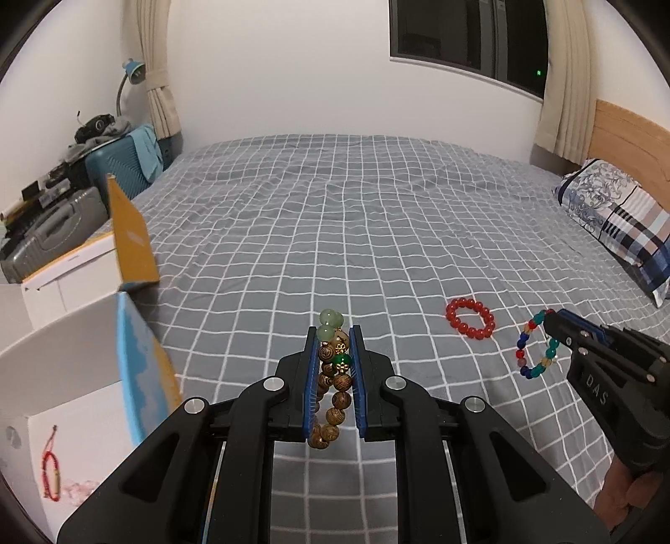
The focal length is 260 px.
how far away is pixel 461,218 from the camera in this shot Roughly 23.1 in.
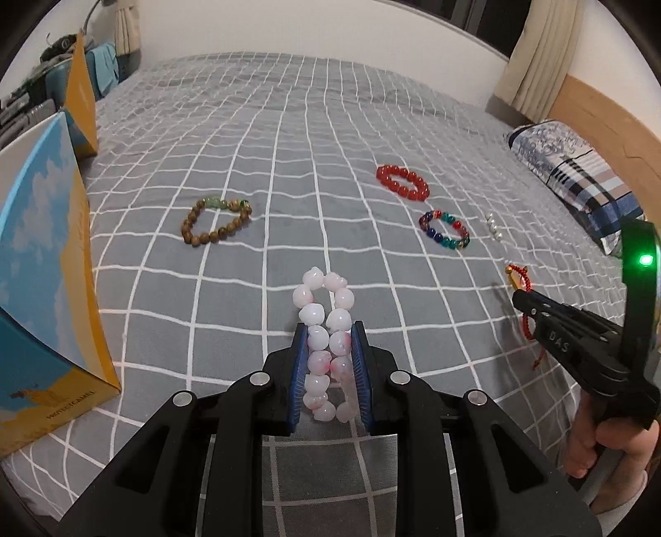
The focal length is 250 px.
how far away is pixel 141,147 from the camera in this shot Roughly 10.8 in.
